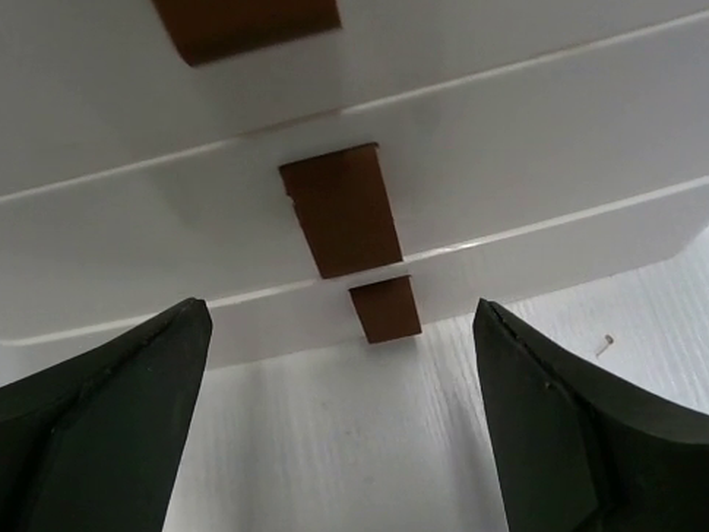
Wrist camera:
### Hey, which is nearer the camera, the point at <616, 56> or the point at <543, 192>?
point at <616, 56>

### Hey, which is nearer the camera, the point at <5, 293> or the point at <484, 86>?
point at <484, 86>

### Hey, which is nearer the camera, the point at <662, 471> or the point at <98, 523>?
point at <662, 471>

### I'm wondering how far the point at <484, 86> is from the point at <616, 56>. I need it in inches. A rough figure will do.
1

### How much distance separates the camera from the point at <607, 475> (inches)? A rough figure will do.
3

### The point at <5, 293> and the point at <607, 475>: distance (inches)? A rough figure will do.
6

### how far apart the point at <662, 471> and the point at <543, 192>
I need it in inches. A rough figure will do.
4

